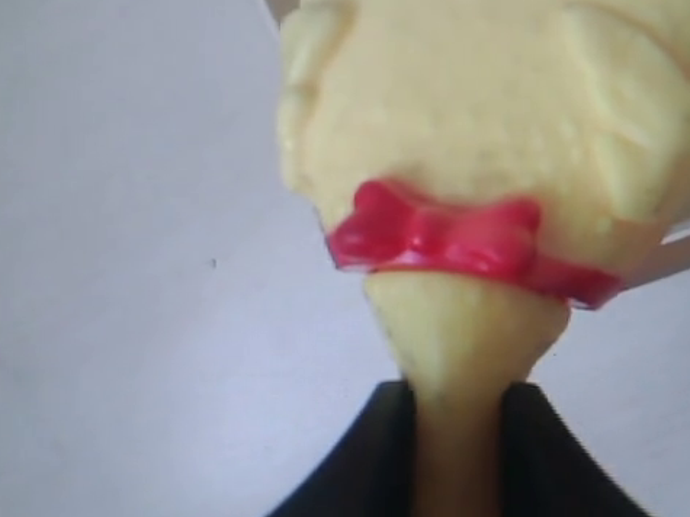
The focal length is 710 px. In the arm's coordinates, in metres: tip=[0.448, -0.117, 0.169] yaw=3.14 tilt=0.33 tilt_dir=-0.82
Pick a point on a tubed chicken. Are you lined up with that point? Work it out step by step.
Tubed chicken: pixel (510, 99)
Going straight down, the gripper lands at: (462, 432)
Gap right in the picture ≈ 0.009 m
Gap up in the picture ≈ 0.054 m
Picture right, in the arm's axes = (cos(yaw), sin(yaw)) = (cos(3.14), sin(3.14)) = (-1.000, 0.002)
Picture up, in the arm's axes = (-sin(yaw), cos(yaw)) = (-0.002, -1.000)
Move = gap right × picture right + gap up × picture up = 0.009 × (-1.000, 0.002) + 0.054 × (-0.002, -1.000) = (-0.009, -0.054) m
Goal = tip + move = (0.448, -0.117) + (-0.009, -0.054) = (0.439, -0.171) m
Length of the move = √((-0.009)² + (-0.054)²) = 0.055 m
Lined up (within 0.02 m)? 0.055 ≥ 0.02, so no
